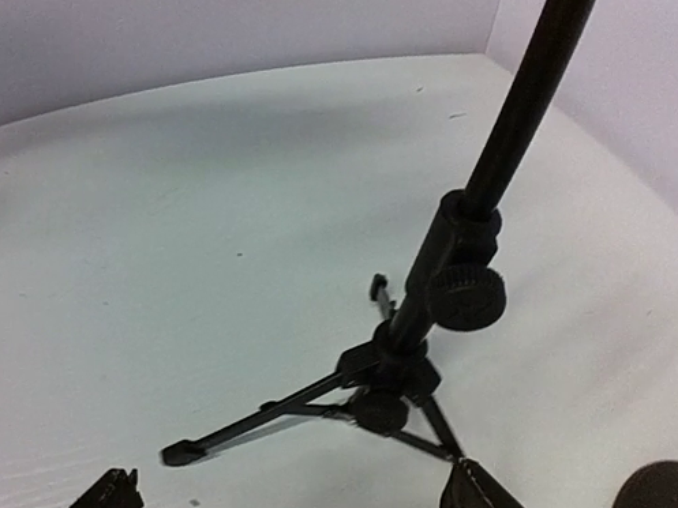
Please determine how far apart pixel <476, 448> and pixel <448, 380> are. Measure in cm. 4.7 cm.
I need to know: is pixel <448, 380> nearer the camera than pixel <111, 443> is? No.
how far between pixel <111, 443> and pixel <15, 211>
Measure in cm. 22.2 cm.
